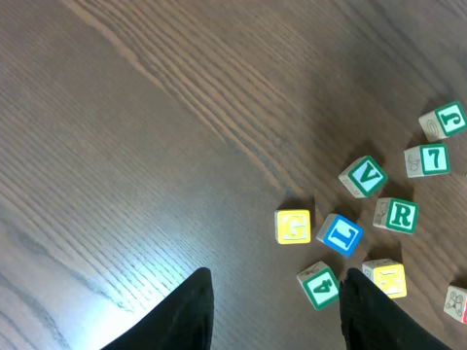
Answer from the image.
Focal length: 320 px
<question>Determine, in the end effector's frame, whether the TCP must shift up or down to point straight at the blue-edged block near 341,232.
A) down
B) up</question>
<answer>A</answer>
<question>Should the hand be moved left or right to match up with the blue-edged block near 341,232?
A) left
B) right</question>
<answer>B</answer>
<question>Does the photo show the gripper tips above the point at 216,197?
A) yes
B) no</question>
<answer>B</answer>
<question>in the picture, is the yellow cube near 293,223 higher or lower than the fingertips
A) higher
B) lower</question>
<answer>A</answer>
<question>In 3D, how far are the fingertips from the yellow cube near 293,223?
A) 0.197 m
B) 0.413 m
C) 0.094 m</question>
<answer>A</answer>
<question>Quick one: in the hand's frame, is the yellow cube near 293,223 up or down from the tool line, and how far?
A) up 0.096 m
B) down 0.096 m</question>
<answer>B</answer>
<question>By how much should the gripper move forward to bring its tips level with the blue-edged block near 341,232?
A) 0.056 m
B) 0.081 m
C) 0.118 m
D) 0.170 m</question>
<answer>D</answer>
